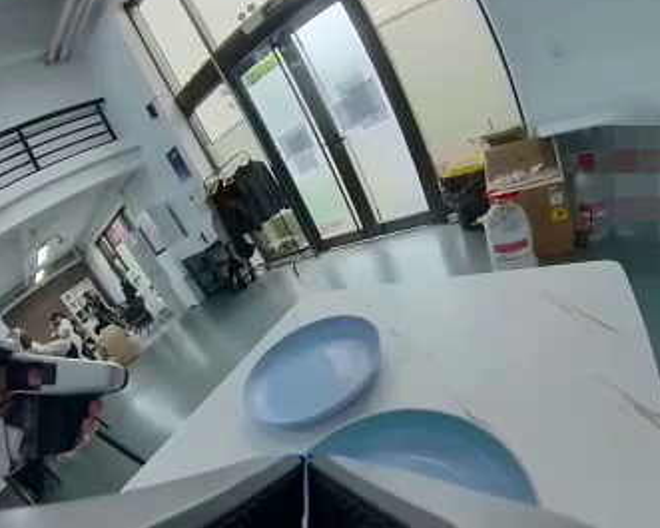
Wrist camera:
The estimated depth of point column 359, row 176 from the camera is 323 cm.
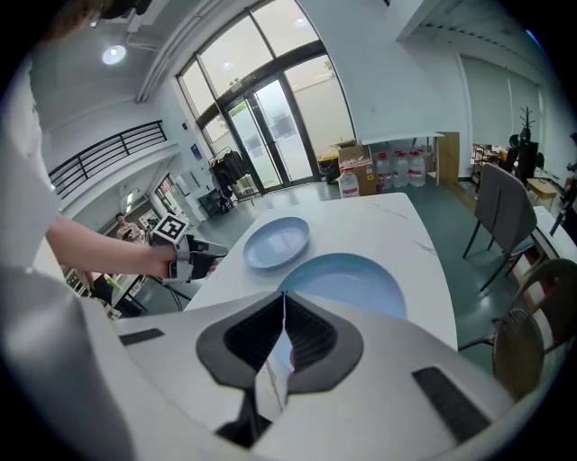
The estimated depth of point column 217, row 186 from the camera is 343 cm.
